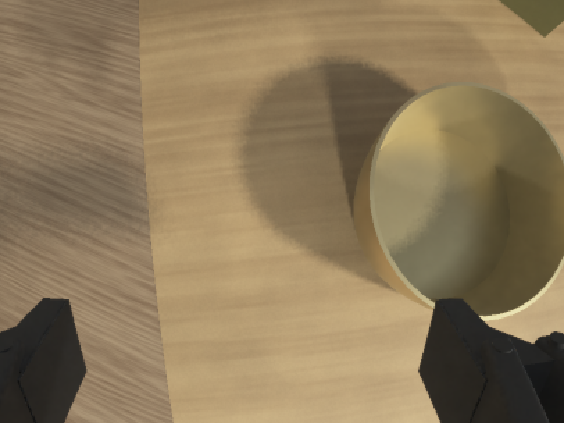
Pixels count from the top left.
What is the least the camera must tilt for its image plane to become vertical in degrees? ~82°.
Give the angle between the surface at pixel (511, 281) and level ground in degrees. ~84°.
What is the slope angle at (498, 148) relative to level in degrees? ~82°.
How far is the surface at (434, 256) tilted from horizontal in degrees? ~0°.
